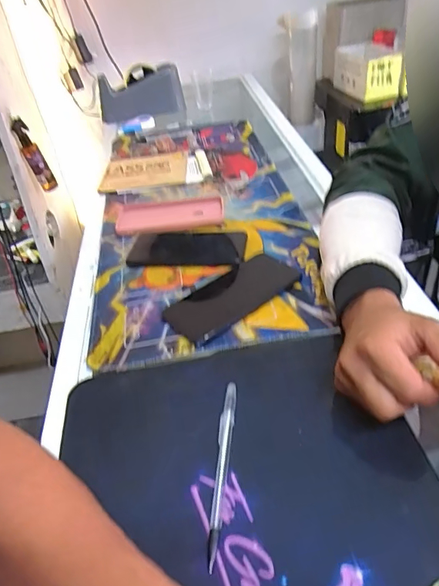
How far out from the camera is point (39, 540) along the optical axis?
0.855 feet

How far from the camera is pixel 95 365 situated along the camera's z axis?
1.540ft

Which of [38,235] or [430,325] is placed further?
[38,235]

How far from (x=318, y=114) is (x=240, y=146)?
18.29 inches

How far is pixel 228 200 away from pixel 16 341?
127.2 centimetres

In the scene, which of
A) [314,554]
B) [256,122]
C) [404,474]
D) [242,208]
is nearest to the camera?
[314,554]

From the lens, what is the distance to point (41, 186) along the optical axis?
0.998 metres

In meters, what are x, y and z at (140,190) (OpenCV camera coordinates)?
(-0.132, -0.172, 0.762)

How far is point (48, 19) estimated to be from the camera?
100.9 centimetres

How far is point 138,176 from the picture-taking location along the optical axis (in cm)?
79.8

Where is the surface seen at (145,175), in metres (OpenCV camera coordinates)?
(-0.129, -0.204, 0.792)

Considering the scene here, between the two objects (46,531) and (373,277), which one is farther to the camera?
(373,277)

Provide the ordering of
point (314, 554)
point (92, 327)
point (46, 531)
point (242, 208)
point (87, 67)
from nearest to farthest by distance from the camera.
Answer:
point (46, 531), point (314, 554), point (92, 327), point (242, 208), point (87, 67)

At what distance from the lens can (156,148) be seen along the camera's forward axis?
2.928 feet

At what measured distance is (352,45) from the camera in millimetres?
1173

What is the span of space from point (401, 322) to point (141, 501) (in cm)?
24.5

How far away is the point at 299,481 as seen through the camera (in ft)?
1.159

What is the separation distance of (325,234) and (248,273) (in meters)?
0.102

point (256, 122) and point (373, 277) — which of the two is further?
point (256, 122)

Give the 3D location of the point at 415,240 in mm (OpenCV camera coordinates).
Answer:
(596, -160, 1385)

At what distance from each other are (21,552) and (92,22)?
976 millimetres

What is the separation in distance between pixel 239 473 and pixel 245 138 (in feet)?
2.328

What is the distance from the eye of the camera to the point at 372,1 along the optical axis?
112.1 cm
